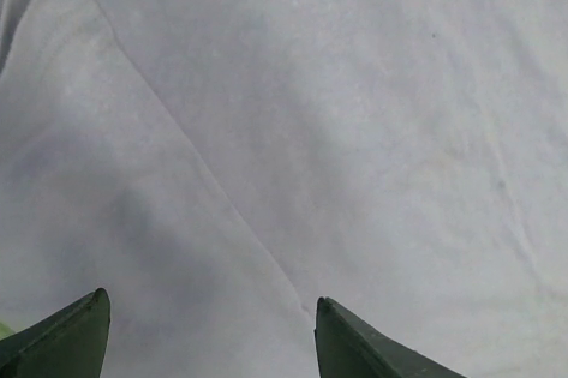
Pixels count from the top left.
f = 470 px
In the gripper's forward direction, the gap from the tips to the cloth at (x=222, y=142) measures 9 centimeters.
